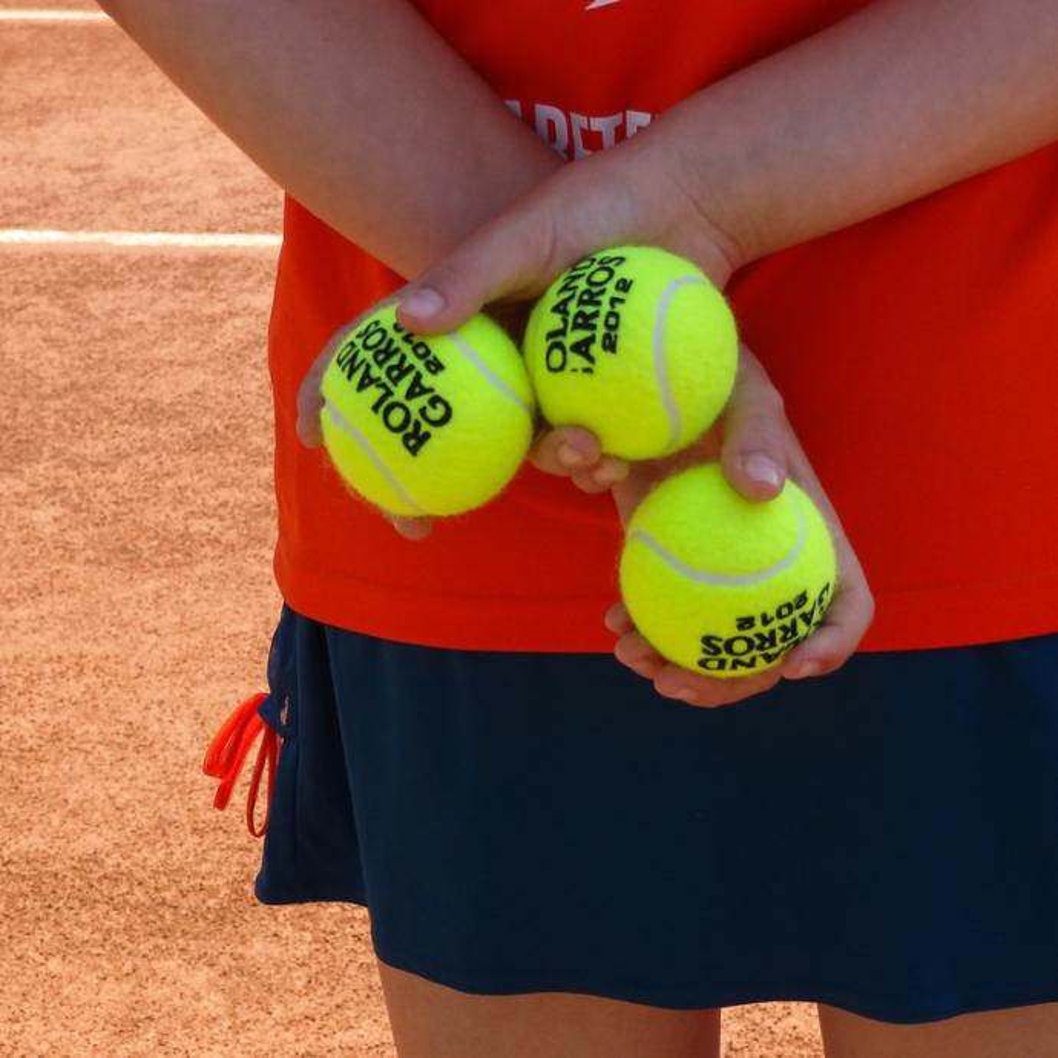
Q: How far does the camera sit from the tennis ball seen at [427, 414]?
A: Approximately 94.8 centimeters.
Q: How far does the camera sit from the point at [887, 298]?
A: Approximately 99.5 centimeters.
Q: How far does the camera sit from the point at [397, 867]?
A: Approximately 110.5 centimeters.
